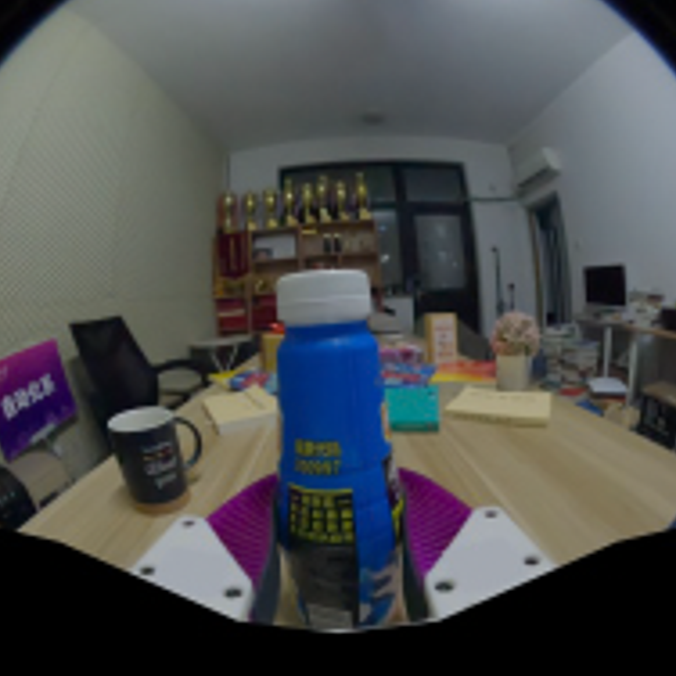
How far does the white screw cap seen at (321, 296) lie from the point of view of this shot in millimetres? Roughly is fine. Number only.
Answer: 96
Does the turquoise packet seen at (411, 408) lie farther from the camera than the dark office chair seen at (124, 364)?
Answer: nope
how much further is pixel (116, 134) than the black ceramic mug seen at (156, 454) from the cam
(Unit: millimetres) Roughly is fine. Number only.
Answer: 1043
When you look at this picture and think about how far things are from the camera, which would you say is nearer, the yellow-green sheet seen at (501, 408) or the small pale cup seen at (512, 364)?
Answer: yellow-green sheet
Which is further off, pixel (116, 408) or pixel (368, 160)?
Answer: pixel (368, 160)
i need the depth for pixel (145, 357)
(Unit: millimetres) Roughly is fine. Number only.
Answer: 1480
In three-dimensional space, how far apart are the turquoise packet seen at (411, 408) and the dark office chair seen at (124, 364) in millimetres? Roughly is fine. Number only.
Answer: 1409
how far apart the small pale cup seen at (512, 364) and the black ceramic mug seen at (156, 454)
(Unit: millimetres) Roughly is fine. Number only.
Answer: 687
